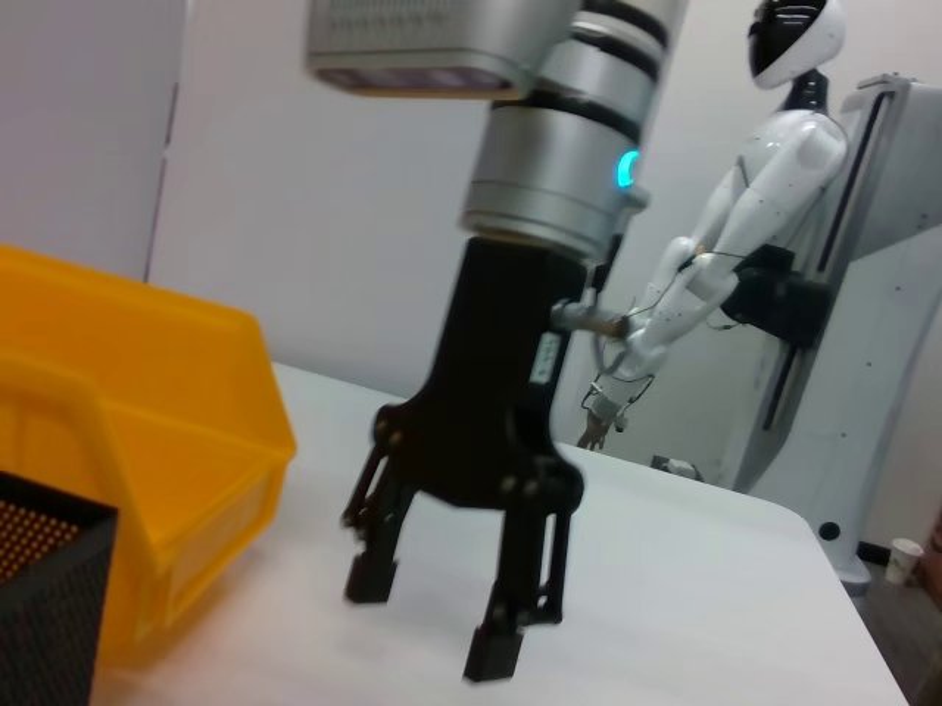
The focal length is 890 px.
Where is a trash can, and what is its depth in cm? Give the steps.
Location: (134, 443)
Edge pixels: (147, 286), (147, 662)
Size in pixels = 662 − 286 = 376 px
True size ≈ 17.7 cm
Depth = focal length × true size / size in pixels = 890 × 17.7 / 376 = 41.9 cm
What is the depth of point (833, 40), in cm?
187.1
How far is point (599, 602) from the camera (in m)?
0.495
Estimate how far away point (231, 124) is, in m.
0.786
